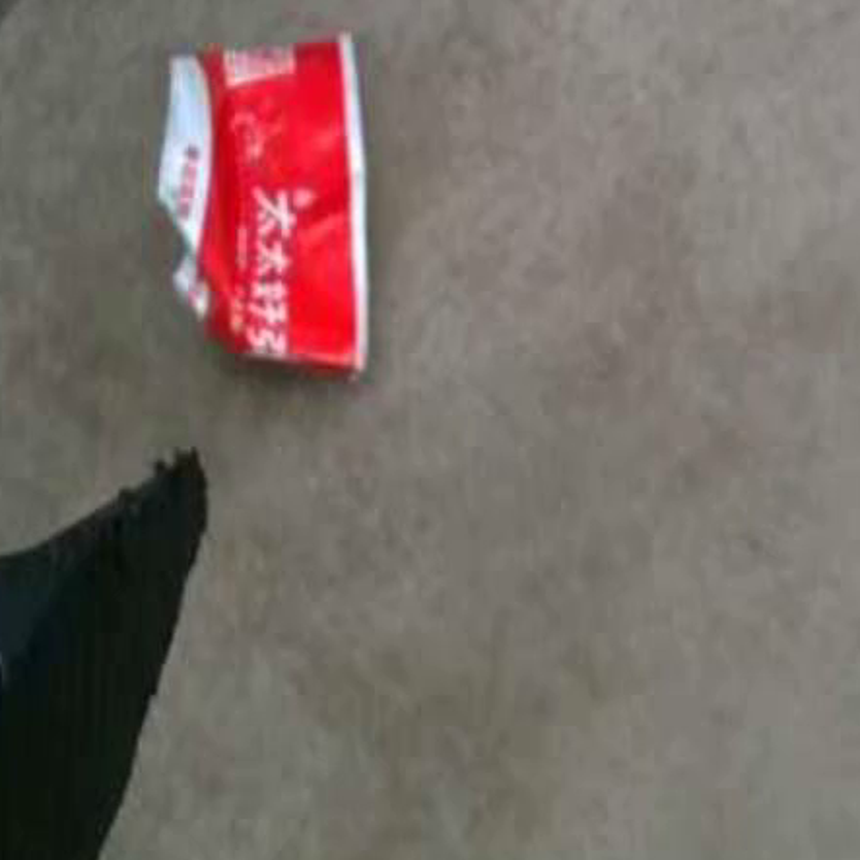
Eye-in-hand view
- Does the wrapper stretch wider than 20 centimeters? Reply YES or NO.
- NO
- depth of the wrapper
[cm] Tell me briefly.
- About 48.9 centimeters.
